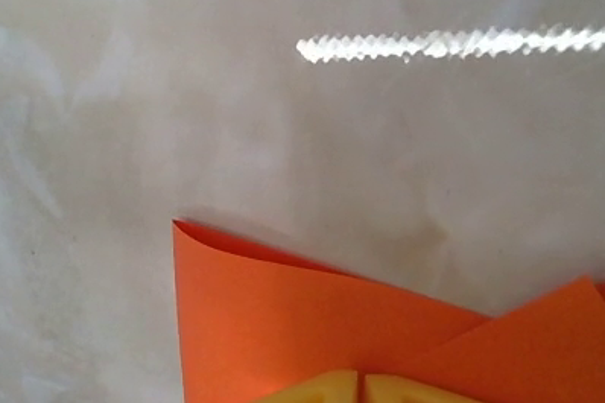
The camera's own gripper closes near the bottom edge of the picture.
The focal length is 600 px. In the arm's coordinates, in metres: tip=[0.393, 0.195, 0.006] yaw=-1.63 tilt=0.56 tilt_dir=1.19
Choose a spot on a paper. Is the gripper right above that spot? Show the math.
Paper: at (275, 320)
Where the gripper would land: (369, 398)
Offset right in the image ≈ -0.012 m
Offset up in the image ≈ 0.013 m
Image right, in the arm's axes = (cos(yaw), sin(yaw)) = (cos(-1.63), sin(-1.63)) = (-0.059, -0.998)
Image up, in the arm's axes = (-sin(yaw), cos(yaw)) = (0.998, -0.059)
Move = offset right × image right + offset up × image up = -0.012 × (-0.059, -0.998) + 0.013 × (0.998, -0.059) = (0.014, 0.011) m
Target = tip + move = (0.393, 0.195) + (0.014, 0.011) = (0.407, 0.206) m
Distance to move = √(0.014² + 0.011²) = 0.018 m
Lined up (within 0.02 m)? 0.018 < 0.02, so yes
